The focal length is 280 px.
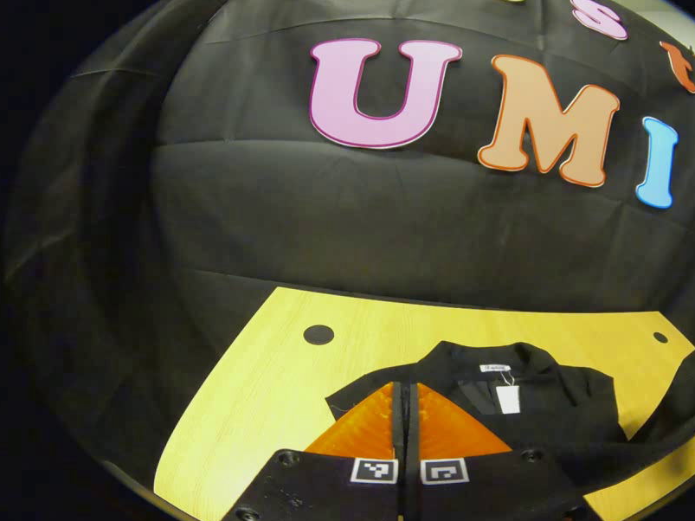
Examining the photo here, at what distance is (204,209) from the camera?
607 millimetres

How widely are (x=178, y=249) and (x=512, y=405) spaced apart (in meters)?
0.84

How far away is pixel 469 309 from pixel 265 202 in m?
0.51

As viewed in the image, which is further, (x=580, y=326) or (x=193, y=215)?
(x=193, y=215)

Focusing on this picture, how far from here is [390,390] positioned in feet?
0.39

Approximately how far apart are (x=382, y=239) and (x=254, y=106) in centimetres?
45.2

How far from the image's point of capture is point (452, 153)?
1.507ft

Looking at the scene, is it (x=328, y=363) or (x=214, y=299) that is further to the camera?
(x=214, y=299)

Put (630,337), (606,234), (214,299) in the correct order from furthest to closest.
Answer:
(214,299) > (606,234) > (630,337)

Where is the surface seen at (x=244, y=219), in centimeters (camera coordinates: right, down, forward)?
(-24.1, -10.4, 59.7)

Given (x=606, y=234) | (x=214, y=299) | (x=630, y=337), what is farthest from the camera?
(x=214, y=299)

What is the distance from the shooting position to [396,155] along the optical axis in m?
0.48

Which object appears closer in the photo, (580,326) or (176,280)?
(580,326)

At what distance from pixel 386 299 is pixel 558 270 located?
0.42 meters

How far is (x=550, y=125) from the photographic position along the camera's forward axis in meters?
0.37

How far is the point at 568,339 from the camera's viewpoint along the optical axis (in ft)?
1.31

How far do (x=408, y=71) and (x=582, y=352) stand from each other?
0.73 meters

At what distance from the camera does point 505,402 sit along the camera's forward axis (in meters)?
0.29

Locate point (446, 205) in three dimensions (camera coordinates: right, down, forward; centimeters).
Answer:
(19.1, -12.4, 50.4)

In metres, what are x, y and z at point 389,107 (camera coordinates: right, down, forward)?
(0.065, -0.336, 0.453)

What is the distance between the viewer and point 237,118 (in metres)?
0.52

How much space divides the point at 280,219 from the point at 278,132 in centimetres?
21.3

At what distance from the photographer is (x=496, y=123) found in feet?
1.34
